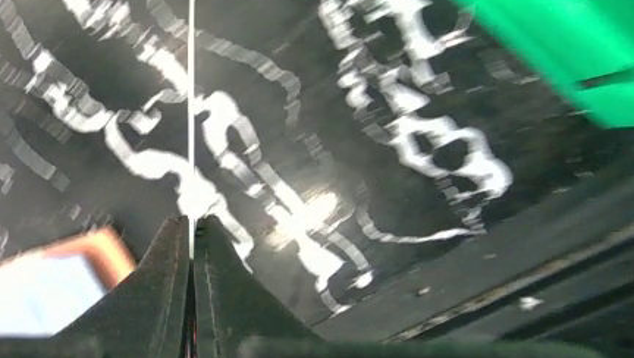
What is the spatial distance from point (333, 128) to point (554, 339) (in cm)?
11.2

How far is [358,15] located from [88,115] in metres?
0.14

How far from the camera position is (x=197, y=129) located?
268 millimetres

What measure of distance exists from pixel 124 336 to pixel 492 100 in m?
0.17

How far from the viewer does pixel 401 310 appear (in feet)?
0.92

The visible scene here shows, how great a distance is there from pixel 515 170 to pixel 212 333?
17.6 centimetres

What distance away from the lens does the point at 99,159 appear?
295 millimetres

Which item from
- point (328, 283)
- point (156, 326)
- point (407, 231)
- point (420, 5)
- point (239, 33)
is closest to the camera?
point (156, 326)

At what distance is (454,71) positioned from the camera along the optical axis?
0.22m

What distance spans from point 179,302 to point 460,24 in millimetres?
157

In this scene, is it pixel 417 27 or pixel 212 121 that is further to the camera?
pixel 212 121

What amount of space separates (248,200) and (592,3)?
0.16 m

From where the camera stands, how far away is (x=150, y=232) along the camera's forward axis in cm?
30.7

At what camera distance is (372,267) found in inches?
10.81

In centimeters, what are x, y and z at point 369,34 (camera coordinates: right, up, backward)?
(1.7, 5.0, -22.6)

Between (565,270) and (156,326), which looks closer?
(156,326)

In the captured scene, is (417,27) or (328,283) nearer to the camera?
(417,27)

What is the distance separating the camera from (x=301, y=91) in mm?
245

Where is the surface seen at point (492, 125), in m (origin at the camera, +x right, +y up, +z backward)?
(0.058, 0.019, -0.230)

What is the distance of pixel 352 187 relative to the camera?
25.8 cm

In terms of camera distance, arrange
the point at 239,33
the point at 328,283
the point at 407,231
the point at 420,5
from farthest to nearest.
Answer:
the point at 328,283 > the point at 407,231 > the point at 239,33 > the point at 420,5

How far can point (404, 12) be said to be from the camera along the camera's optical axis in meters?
0.22

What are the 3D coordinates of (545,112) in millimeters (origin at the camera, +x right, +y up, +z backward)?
(73, 22, -222)
